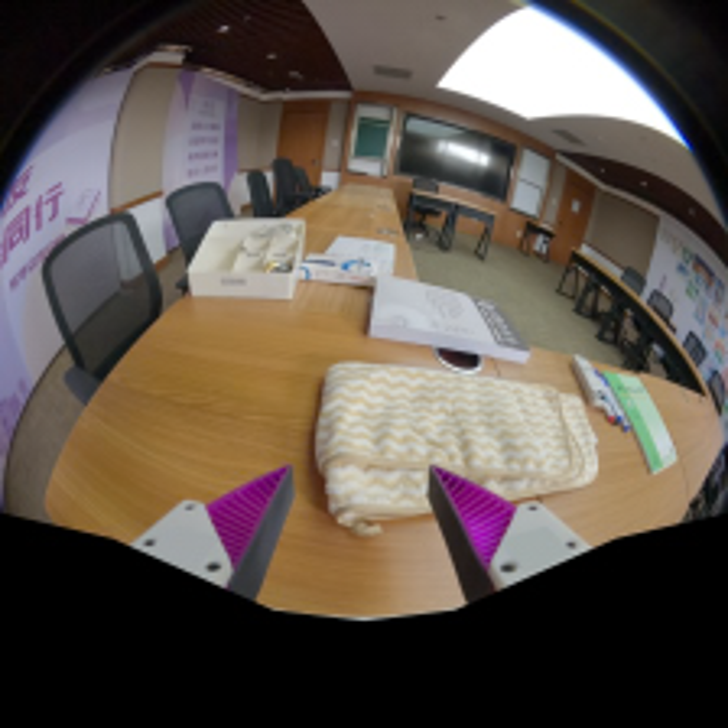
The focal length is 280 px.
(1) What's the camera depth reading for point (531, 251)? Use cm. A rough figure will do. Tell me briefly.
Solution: I'd estimate 506 cm.
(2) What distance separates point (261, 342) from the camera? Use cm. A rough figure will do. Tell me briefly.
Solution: The depth is 40 cm.
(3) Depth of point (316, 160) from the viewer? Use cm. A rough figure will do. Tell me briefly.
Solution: I'd estimate 436 cm.
